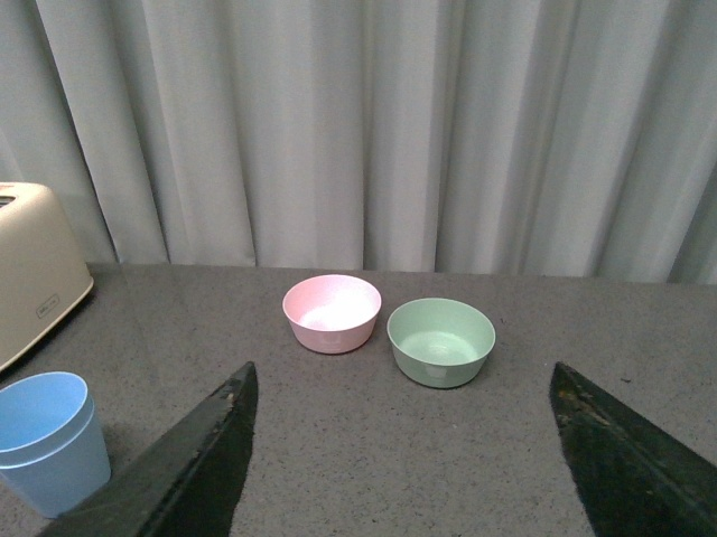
Relative to the camera, the cup @ (53,450) sits at a depth of 31.8 cm.
The sideways correction needed to align the end effector with the cup @ (53,450) is 22.8 cm left.
The tool-frame vertical offset from the gripper line to the cup @ (53,450) comes out to 19.9 cm down.
